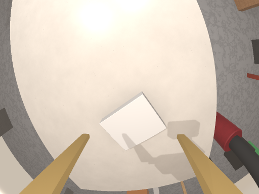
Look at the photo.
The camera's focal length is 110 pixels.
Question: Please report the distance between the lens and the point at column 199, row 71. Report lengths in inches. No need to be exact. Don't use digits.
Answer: eight inches

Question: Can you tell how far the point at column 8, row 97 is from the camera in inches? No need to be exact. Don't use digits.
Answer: fifty-one inches

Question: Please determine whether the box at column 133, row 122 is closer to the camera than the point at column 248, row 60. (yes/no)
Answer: yes

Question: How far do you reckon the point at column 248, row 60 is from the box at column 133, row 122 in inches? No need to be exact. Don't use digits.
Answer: seventy-seven inches

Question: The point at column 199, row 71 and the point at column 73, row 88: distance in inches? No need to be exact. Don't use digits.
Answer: eleven inches

